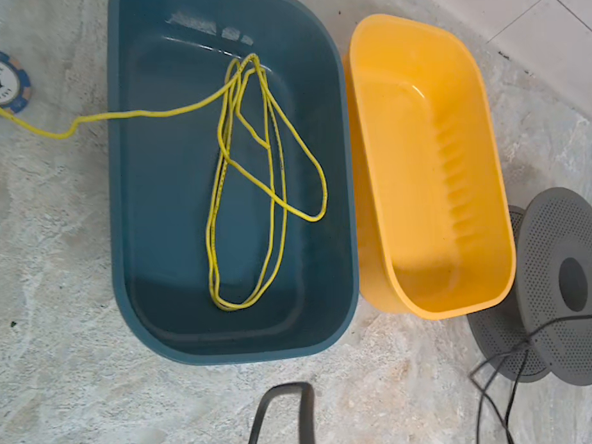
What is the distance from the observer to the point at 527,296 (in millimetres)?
398

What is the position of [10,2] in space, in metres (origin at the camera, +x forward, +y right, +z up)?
(0.313, -0.184, 0.130)

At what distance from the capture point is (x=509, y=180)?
534 mm

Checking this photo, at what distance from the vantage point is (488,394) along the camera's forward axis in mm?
435

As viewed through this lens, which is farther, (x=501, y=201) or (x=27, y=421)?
(x=501, y=201)

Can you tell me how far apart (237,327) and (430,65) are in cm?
31.8

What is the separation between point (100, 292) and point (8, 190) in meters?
0.078

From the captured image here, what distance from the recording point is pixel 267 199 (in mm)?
360

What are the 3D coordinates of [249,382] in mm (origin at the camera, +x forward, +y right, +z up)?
(320, -36, -117)

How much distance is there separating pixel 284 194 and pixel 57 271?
17.3 cm

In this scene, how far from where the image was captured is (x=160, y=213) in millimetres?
316

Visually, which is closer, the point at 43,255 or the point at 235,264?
the point at 43,255

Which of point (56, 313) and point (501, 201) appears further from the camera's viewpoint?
point (501, 201)

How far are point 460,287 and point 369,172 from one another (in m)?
0.167

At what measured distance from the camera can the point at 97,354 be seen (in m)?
0.279

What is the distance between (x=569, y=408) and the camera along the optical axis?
0.497 m

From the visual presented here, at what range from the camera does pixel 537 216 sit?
1.408ft

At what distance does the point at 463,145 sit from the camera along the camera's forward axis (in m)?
0.444

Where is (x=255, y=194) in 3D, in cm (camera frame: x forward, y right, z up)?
(35.7, -3.3, 1.8)

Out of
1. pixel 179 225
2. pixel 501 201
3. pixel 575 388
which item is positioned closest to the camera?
pixel 179 225

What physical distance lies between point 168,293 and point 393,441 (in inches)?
9.28

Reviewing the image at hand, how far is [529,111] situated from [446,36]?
9.43 inches

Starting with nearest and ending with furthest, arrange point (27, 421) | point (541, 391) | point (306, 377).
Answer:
1. point (27, 421)
2. point (306, 377)
3. point (541, 391)
